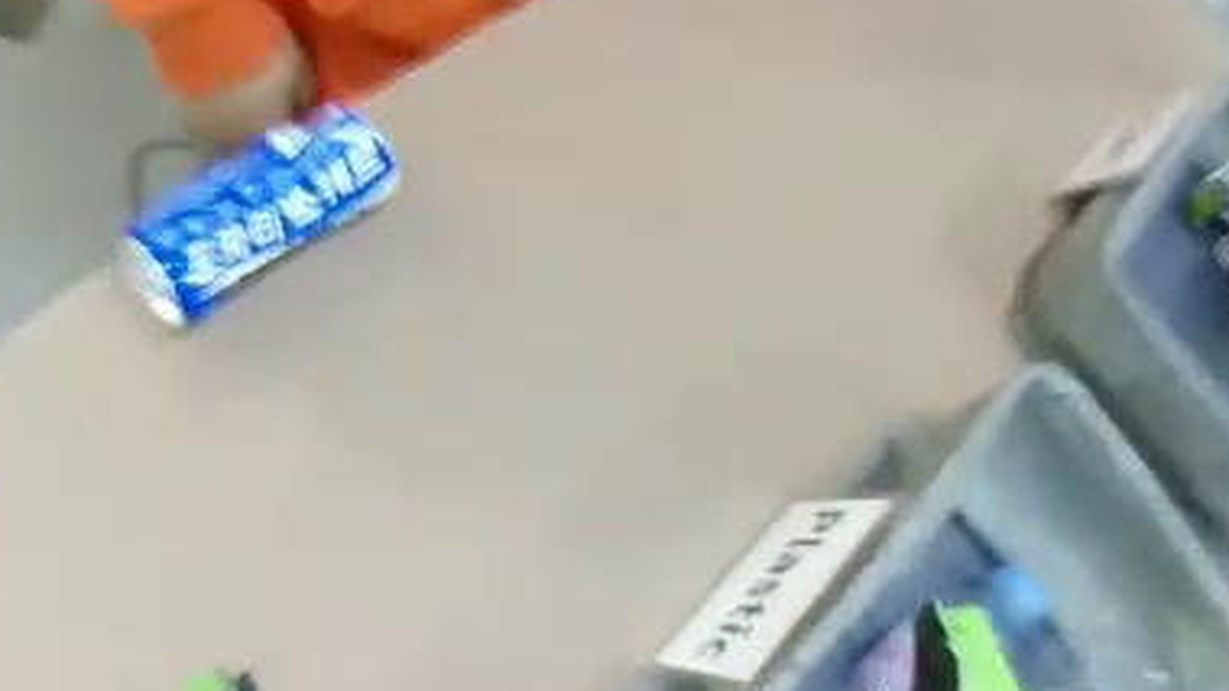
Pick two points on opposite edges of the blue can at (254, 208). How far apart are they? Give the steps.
Physical span ≈ 5.3 cm
Endpoints: (222, 159), (284, 255)
Span in pixels = √((284 - 222)² + (255 - 159)²) = 114 px
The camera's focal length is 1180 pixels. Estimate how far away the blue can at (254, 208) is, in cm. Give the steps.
Distance from the camera = focal length × physical span / span in pixels = 1180 × 5.3 / 114 = 54.9 cm
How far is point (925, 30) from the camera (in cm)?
70.9
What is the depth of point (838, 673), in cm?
52.6
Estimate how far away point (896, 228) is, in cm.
64.0
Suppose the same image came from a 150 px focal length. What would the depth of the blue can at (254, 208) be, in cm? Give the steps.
Distance from the camera = focal length × physical span / span in pixels = 150 × 5.3 / 114 = 7.0 cm
